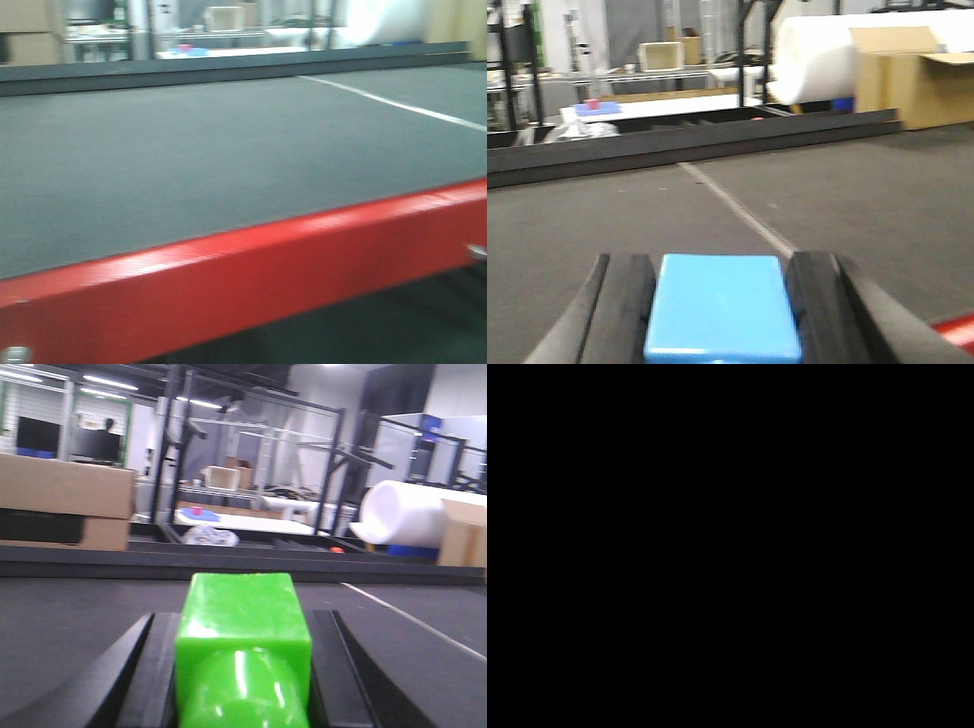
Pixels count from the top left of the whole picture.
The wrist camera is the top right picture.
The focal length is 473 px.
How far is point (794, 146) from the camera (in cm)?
141.3
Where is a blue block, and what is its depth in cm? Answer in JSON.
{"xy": [721, 317], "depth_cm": 9.2}
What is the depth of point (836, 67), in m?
1.730
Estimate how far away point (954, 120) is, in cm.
159.7
